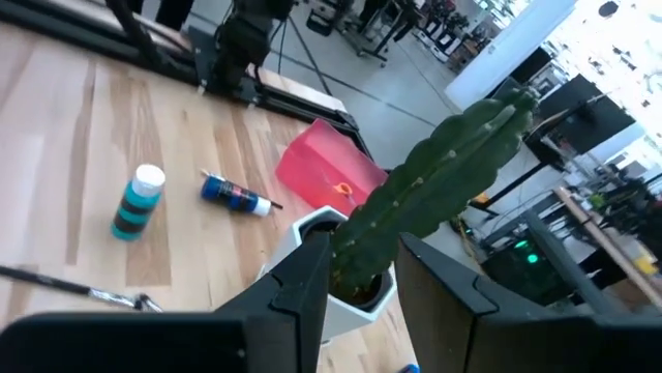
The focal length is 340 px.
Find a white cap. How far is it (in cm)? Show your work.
Position in the image: (148, 181)
Edge pixels: (141, 196), (154, 166)
Size in the image = √((154 - 141)² + (196 - 166)²) = 33 px
True size ≈ 3.4 cm
Depth = focal length · true size / size in the image = 340 · 3.4 / 33 = 35.0 cm
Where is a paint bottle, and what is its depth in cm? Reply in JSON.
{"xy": [139, 202], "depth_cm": 34.6}
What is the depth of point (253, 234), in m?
0.499
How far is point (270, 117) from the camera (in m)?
0.736
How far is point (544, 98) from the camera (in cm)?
301.0
